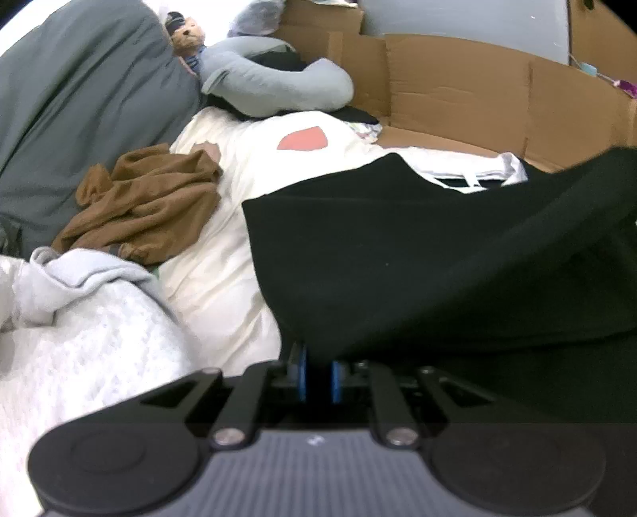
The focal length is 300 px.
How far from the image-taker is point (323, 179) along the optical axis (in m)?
0.331

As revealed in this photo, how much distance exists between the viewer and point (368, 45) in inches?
17.66

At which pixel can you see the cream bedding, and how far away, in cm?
[223, 247], 29.3 cm

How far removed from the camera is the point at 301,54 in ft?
1.641

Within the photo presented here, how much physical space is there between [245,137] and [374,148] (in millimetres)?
201

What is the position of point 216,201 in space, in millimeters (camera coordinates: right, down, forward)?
(-112, -89, 311)

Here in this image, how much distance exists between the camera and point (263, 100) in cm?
39.6

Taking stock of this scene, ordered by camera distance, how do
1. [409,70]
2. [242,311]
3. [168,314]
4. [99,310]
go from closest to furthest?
1. [99,310]
2. [168,314]
3. [242,311]
4. [409,70]

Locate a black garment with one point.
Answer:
(398, 247)

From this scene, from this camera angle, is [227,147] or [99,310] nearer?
[99,310]

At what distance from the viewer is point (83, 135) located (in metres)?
0.292

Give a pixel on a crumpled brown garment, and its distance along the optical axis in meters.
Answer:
(147, 210), 0.250 meters

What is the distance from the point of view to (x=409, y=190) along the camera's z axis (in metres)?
0.303

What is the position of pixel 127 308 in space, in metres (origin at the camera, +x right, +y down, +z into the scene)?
(-0.135, 0.020, 0.179)

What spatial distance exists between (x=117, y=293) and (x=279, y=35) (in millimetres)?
634

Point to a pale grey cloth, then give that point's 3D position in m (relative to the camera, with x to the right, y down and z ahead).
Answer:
(80,278), at (-0.182, -0.002, 0.173)

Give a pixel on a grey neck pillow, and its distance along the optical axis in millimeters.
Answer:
[270,87], 384 millimeters

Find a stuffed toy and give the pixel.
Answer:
[186,38]

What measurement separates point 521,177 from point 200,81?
0.552 metres

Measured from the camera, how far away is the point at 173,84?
14.85 inches

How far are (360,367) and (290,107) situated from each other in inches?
17.48

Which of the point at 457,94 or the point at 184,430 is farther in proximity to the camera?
the point at 457,94

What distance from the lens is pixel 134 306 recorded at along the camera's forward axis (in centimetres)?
18.1
